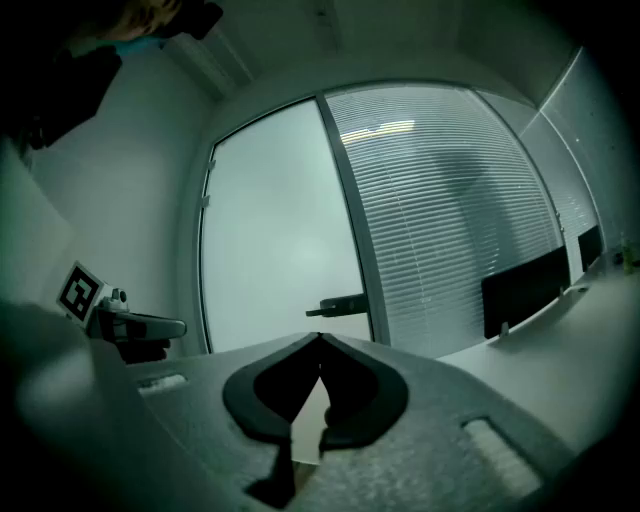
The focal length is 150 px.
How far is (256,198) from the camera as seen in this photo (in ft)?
2.211

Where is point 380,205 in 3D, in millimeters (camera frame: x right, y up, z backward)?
(218, 181, -523)

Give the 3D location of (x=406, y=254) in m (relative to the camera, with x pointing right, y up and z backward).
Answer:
(0.294, 0.000, -0.482)

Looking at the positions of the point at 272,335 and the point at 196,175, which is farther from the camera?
the point at 196,175

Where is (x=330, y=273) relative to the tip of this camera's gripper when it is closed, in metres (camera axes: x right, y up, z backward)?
(0.040, -0.018, -0.450)

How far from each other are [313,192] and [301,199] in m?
0.059

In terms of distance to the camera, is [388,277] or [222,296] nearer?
[388,277]

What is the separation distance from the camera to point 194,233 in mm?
727

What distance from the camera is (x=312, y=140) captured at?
0.654 m

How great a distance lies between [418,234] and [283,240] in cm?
52.0

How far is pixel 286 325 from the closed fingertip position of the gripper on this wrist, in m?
0.531

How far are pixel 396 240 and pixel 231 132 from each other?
1.274 meters

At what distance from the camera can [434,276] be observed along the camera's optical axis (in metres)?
0.451

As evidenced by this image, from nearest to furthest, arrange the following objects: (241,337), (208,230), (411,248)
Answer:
(411,248) → (241,337) → (208,230)

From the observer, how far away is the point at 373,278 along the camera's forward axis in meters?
0.495

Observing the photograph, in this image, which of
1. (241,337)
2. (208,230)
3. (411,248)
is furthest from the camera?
(208,230)

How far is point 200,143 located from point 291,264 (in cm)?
138.4

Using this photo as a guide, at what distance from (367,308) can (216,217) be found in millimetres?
871

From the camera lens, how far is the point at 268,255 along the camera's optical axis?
61.9cm

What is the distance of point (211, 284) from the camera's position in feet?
2.217

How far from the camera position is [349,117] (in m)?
0.603

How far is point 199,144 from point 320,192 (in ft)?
4.199

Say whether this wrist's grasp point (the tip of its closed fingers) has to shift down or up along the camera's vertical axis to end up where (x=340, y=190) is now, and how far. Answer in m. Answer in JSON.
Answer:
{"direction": "up", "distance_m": 0.315}

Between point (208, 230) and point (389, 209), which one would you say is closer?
point (389, 209)

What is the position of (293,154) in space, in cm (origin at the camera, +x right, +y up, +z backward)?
(-14.0, 49.8, -66.6)

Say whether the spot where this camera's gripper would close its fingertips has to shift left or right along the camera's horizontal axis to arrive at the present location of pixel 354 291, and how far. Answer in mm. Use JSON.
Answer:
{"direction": "right", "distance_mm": 126}

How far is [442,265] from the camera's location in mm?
448
